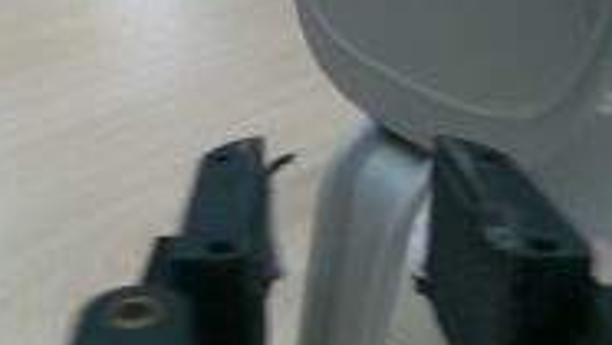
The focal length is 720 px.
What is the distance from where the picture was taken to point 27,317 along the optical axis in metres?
0.225

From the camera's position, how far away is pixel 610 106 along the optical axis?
0.471 feet

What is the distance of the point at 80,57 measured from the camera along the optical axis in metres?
0.370

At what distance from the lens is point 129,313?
0.072 meters

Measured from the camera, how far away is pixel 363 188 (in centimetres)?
15.2

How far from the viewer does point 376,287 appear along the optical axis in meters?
0.151

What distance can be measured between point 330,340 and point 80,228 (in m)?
0.125

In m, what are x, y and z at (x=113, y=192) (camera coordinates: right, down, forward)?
(-0.075, 0.008, 0.278)

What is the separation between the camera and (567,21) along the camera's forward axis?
11.0cm

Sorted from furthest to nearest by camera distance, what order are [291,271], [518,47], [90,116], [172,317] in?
[90,116], [291,271], [518,47], [172,317]

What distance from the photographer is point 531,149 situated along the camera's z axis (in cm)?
12.2

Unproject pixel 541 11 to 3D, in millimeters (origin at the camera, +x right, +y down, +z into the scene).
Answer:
(37, -26, 113)

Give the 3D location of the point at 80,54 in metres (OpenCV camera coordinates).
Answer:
(-0.119, -0.063, 0.373)

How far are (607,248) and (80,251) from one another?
171mm

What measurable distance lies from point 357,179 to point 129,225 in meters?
0.135

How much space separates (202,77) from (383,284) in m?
0.230

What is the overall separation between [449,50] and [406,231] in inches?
1.48

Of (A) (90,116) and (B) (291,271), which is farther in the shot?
(A) (90,116)

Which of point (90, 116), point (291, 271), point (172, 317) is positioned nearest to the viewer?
point (172, 317)

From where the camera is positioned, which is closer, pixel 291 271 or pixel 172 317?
pixel 172 317

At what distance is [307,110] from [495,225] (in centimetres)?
25.8

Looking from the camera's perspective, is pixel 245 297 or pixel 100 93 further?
pixel 100 93

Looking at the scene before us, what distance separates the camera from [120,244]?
10.01 inches
